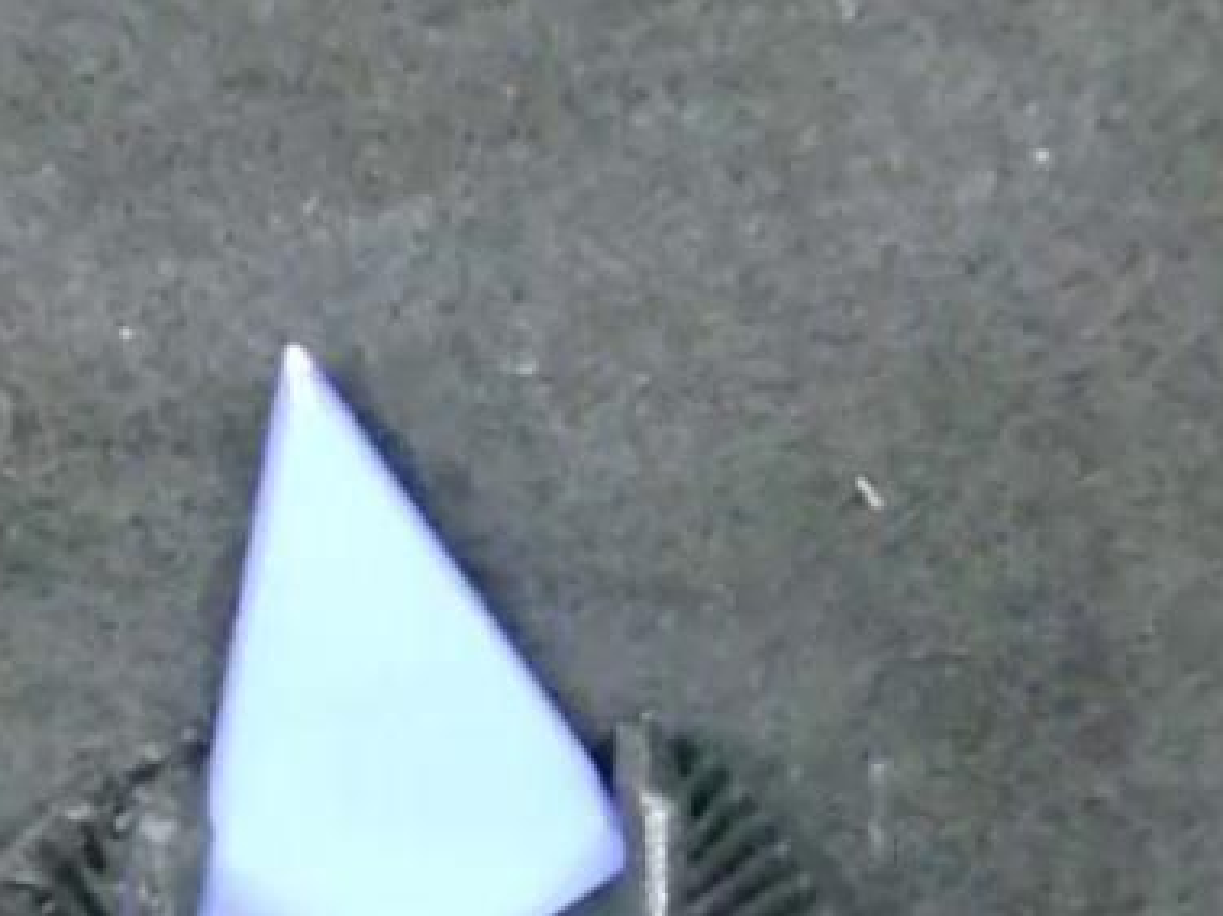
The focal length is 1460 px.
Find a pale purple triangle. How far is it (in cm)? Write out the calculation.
Location: (359, 672)
Edge pixels: (211, 752), (618, 820)
Apparent size = sqrt((618 - 211)^2 + (820 - 752)^2) = 413 px
Actual size: about 3.2 cm
Depth = focal length * actual size / apparent size = 1460 * 3.2 / 413 = 11.3 cm
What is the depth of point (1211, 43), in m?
0.115
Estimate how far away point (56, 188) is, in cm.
10.8
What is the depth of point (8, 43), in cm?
10.5
